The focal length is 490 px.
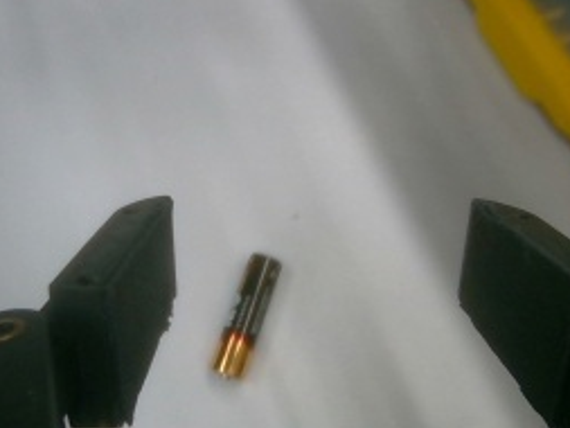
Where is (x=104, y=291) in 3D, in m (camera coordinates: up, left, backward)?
(-0.011, 0.025, -0.067)

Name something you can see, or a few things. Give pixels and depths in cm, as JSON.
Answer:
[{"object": "small battery", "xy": [248, 316], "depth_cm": 19.1}]

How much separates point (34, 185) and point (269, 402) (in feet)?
0.448

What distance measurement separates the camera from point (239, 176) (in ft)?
0.736

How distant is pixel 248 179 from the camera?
22.4cm

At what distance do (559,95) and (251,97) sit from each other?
0.148 meters

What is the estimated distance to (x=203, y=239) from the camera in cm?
21.2

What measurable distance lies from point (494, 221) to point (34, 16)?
0.250m

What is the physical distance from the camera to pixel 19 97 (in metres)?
0.228

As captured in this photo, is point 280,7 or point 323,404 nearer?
point 323,404

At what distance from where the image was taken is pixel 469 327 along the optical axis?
209mm

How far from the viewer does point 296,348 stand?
7.85 inches

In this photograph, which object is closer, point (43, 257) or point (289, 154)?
point (43, 257)

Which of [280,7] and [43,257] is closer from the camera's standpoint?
[43,257]

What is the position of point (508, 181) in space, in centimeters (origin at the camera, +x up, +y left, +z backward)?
(1.6, -10.7, -23.6)

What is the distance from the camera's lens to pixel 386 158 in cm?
23.4

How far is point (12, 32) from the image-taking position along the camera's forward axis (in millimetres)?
240

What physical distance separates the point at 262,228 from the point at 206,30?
11.3 cm
